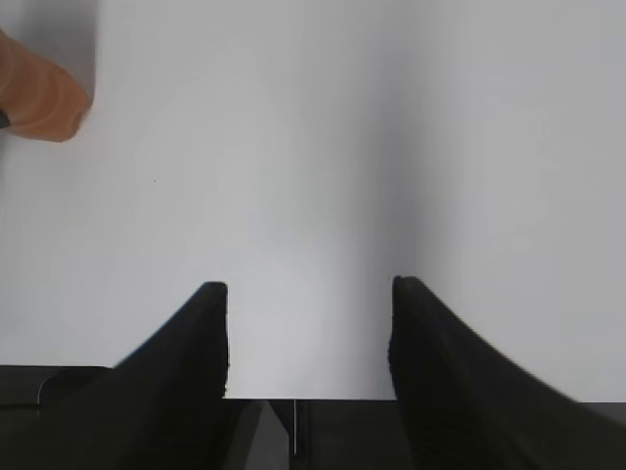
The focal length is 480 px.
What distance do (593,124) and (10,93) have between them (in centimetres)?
41.1

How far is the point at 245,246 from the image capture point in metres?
0.380

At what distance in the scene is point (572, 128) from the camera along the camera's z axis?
37.7cm

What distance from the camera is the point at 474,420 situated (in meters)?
0.067

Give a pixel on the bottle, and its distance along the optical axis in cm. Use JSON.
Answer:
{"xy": [39, 93], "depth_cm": 32.0}

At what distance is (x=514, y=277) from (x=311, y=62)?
23.2cm

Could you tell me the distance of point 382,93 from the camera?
38.0 centimetres

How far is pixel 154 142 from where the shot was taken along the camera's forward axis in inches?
15.05

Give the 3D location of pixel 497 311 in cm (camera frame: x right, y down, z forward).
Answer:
(14.2, 7.4, 37.8)

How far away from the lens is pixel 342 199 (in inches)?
14.94

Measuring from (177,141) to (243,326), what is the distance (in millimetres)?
156

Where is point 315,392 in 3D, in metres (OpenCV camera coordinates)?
(0.000, 0.138, 0.380)

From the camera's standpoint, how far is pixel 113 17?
0.384 m

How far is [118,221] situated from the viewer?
1.253 feet

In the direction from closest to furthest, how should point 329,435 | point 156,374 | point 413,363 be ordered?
point 156,374 < point 413,363 < point 329,435

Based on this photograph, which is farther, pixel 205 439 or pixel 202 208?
pixel 202 208

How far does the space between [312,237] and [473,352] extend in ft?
0.973

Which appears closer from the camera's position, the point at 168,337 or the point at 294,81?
the point at 168,337
